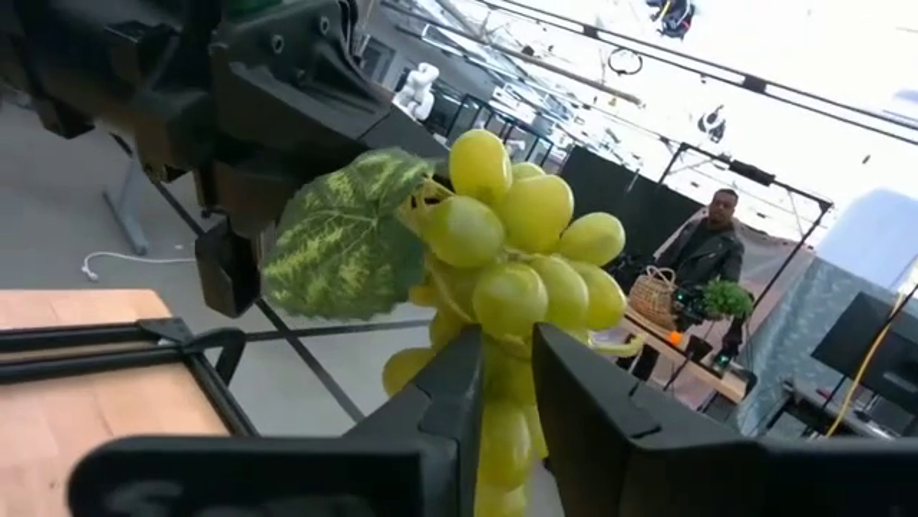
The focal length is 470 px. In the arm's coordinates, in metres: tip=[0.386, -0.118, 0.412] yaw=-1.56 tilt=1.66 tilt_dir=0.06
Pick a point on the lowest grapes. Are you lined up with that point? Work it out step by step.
Lowest grapes: pixel (505, 410)
Spot straight below the gripper: (505, 340)
Error right in the image ≈ 0.007 m
Error up in the image ≈ -0.002 m
Image right, in the arm's axes = (cos(yaw), sin(yaw)) = (cos(-1.56), sin(-1.56)) = (0.011, -1.000)
Image up, in the arm's axes = (-sin(yaw), cos(yaw)) = (1.000, 0.011)
Move = error right × image right + error up × image up = 0.007 × (0.011, -1.000) + (-0.002) × (1.000, 0.011) = (-0.002, -0.007) m
Target = tip + move = (0.386, -0.118) + (-0.002, -0.007) = (0.384, -0.125) m
Distance to move = √((-0.002)² + (-0.007)²) = 0.007 m
Lined up (within 0.02 m)? 0.007 < 0.02, so yes
